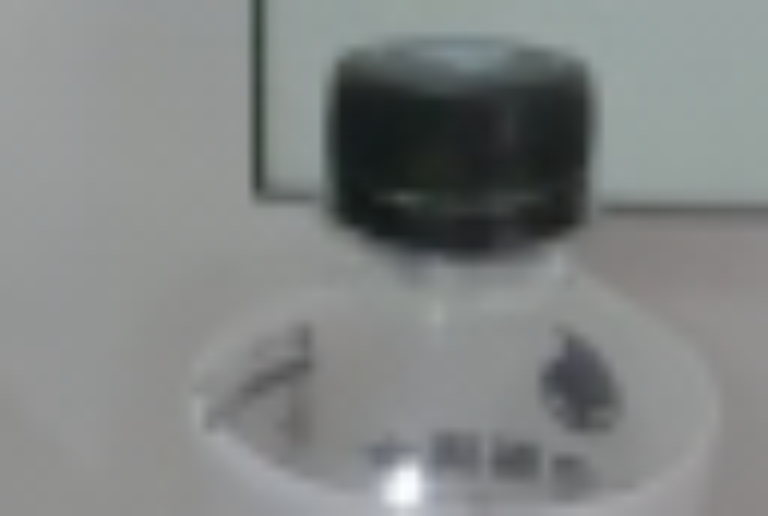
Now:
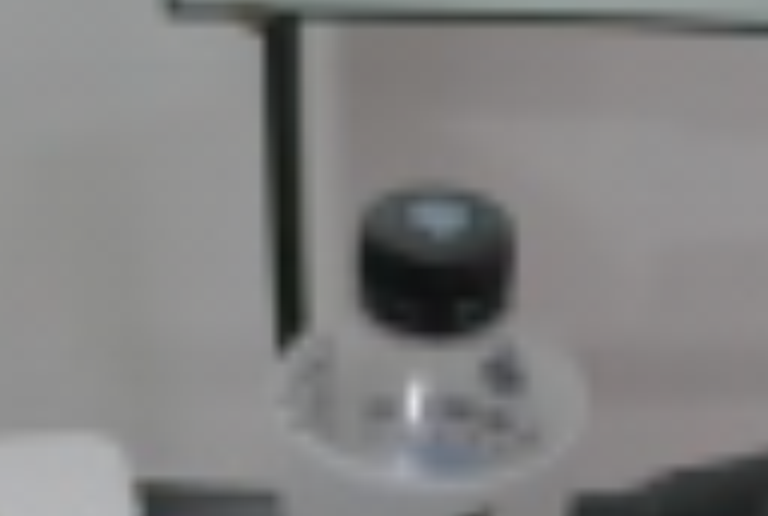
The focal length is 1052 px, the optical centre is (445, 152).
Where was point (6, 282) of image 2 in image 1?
[109, 442]
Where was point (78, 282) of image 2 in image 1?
[183, 447]
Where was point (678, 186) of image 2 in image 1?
out of view
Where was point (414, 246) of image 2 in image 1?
moved
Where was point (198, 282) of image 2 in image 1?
hidden
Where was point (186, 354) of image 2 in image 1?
out of view
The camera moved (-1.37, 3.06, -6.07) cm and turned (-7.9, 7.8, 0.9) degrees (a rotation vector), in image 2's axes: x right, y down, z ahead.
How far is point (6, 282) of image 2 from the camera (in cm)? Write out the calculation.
Same point in image 1: (109, 442)
Lens distortion: too large to triangulate
Estimated depth ~ 118.0 cm
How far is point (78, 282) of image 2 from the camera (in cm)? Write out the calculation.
Same point in image 1: (183, 447)
Lens distortion: too large to triangulate
Estimated depth ~ 118.4 cm
